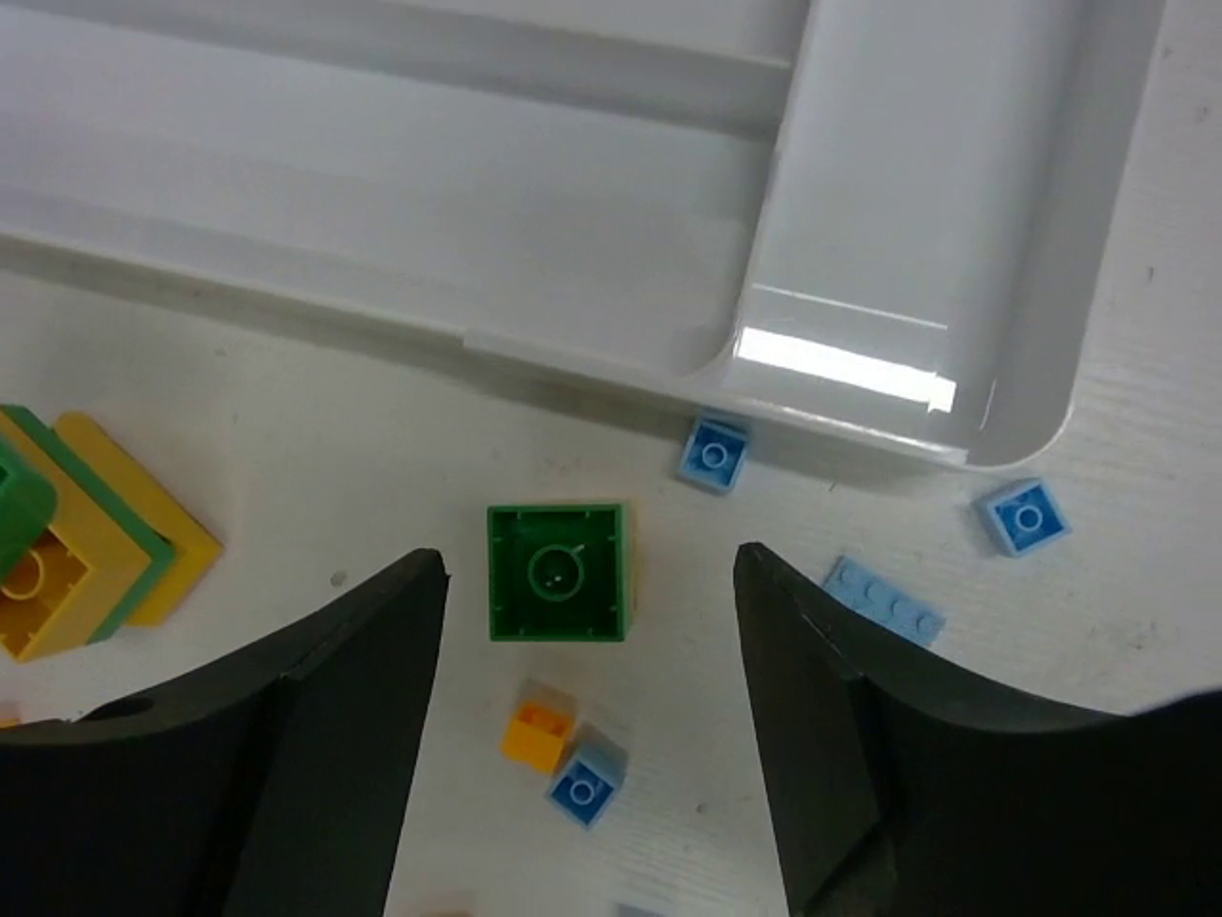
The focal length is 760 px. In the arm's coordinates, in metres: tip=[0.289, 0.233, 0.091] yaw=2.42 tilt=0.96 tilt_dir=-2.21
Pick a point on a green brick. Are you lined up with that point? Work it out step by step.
Green brick: at (558, 558)
Going straight down, the gripper lands at: (606, 556)
Error right in the picture ≈ -0.011 m
Error up in the picture ≈ -0.001 m
Picture right, in the arm's axes = (cos(yaw), sin(yaw)) = (cos(2.42), sin(2.42)) = (-0.751, 0.661)
Picture up, in the arm's axes = (-sin(yaw), cos(yaw)) = (-0.661, -0.751)
Move = error right × picture right + error up × picture up = -0.011 × (-0.751, 0.661) + (-0.001) × (-0.661, -0.751) = (0.009, -0.007) m
New position = tip + move = (0.289, 0.233) + (0.009, -0.007) = (0.298, 0.226) m
Length of the move = √(0.009² + (-0.007)²) = 0.011 m
Lined up (within 0.02 m)? 0.011 < 0.02, so yes
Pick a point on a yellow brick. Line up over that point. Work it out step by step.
Yellow brick: at (149, 501)
Going straight down, the gripper lands at: (606, 556)
Error right in the picture ≈ -0.135 m
Error up in the picture ≈ 0.016 m
Picture right, in the arm's axes = (cos(yaw), sin(yaw)) = (cos(2.42), sin(2.42)) = (-0.751, 0.661)
Picture up, in the arm's axes = (-sin(yaw), cos(yaw)) = (-0.661, -0.751)
Move = error right × picture right + error up × picture up = -0.135 × (-0.751, 0.661) + 0.016 × (-0.661, -0.751) = (0.091, -0.101) m
New position = tip + move = (0.289, 0.233) + (0.091, -0.101) = (0.380, 0.132) m
Length of the move = √(0.091² + (-0.101)²) = 0.136 m
Lined up to begin with (within 0.02 m)? 0.136 ≥ 0.02, so no
